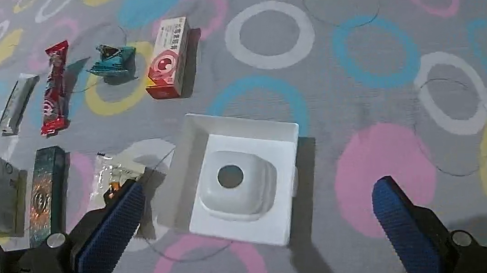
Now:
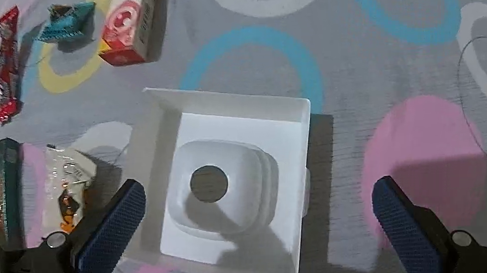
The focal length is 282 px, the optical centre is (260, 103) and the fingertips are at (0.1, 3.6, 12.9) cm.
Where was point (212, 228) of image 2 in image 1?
[230, 208]
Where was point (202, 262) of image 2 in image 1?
[220, 237]
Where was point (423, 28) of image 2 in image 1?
[387, 75]
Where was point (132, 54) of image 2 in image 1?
[171, 90]
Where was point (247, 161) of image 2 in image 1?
[255, 166]
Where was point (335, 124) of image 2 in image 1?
[316, 143]
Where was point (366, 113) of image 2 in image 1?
[339, 136]
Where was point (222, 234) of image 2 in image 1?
[236, 214]
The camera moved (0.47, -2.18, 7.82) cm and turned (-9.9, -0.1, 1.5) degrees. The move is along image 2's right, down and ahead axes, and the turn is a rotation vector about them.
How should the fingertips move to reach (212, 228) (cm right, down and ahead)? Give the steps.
Match in image 1: (230, 208)
Lens distortion: significant, but it mostly cancels in the depth
With the camera's turn undone = (230, 208) rotated by (9.9, 0.1, -1.5) degrees = (234, 156)
Shift in y = 156 − 228 = -72 px
Pixels from centre = 156 − 103 = 53 px
Depth = (focal length × move down − pixels from centre × move ahead) ÷ shift = (282 × (-2.18) − 53 × 7.82) ÷ (-72) = (-614.76 − 414.46) ÷ (-72) = -1029.22 ÷ (-72) = 14.3 cm
Right of the camera ≈ -2.6 cm
Down from the camera ≈ 6.9 cm
Offset = (right, down, depth) − fingertips = (-2.6, 6.9, 14.3) − (0.1, 3.6, 12.9) = (-2.7, 3.3, 1.4) cm
Is that point where the fingertips would close? no
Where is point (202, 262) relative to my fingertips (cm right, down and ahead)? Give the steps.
Match in image 1: (220, 237)
Lens distortion: significant, but it mostly cancels in the depth
With the camera's turn undone = (220, 237) rotated by (9.9, 0.1, -1.5) degrees = (226, 182)
Shift in y = 182 − 262 = -80 px
Pixels from centre = 182 − 103 = 79 px
Depth = (focal length × move down − pixels from centre × move ahead) ÷ shift = (282 × (-2.18) − 79 × 7.82) ÷ (-80) = (-614.76 − 617.78) ÷ (-80) = -1232.54 ÷ (-80) = 15.4 cm
Right of the camera ≈ -3.6 cm
Down from the camera ≈ 10.0 cm
Offset = (right, down, depth) − fingertips = (-3.6, 10.0, 15.4) − (0.1, 3.6, 12.9) = (-3.7, 6.4, 2.5) cm
Is that point where the fingertips would close? no
